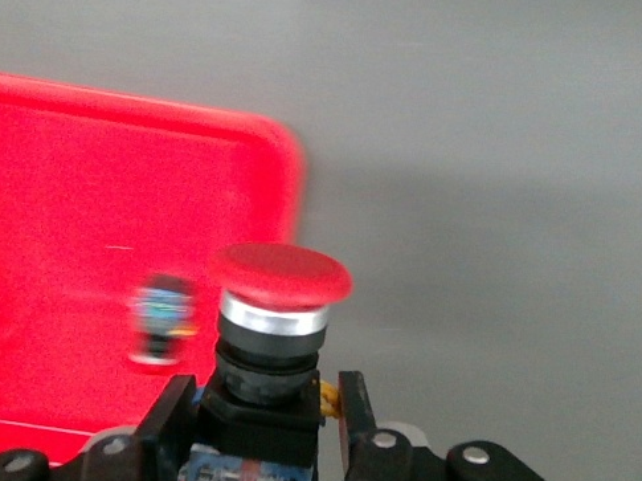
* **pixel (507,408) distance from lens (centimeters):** 46.2
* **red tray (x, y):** (32,210)
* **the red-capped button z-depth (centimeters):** 14.4
